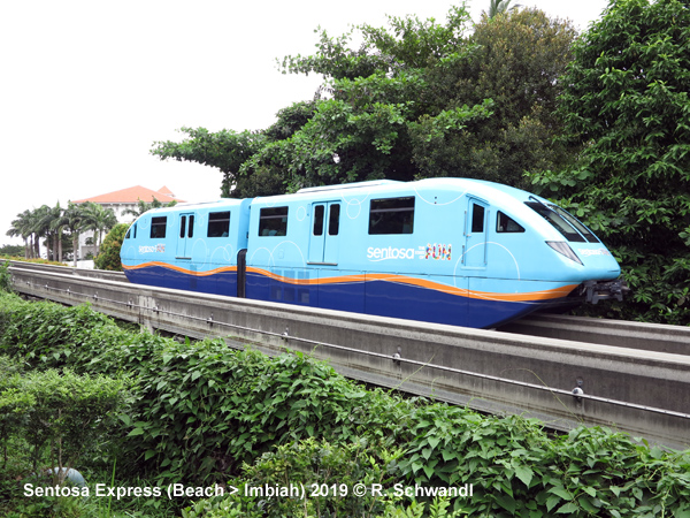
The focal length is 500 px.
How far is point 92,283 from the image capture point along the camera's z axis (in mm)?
13461

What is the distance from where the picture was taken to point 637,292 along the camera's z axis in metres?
10.3

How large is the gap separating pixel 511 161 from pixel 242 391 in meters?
14.5

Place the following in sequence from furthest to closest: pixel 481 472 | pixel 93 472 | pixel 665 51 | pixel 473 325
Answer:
pixel 665 51, pixel 473 325, pixel 93 472, pixel 481 472

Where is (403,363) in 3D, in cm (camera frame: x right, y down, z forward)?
(71, 126, 612)

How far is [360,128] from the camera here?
1875 centimetres

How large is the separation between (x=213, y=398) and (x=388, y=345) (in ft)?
7.43

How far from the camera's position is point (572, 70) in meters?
12.1

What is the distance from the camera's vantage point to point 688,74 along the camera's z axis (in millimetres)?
10133

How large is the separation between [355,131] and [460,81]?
4.34 m

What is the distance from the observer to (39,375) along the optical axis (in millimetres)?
4906

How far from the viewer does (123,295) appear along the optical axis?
1217 centimetres

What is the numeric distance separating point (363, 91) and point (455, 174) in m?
5.19

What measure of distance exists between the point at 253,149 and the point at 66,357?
21338mm

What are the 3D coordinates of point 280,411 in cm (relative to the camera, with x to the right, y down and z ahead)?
(-59, 139, 461)

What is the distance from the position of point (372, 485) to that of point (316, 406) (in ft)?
4.28

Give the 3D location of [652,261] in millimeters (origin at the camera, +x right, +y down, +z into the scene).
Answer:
(6466, 60, 10586)

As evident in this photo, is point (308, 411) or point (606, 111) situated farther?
point (606, 111)

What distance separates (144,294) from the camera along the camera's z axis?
11320 mm

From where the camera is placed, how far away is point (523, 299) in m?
8.07

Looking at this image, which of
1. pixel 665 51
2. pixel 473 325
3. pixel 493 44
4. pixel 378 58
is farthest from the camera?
pixel 378 58

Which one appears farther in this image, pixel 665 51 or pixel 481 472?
pixel 665 51
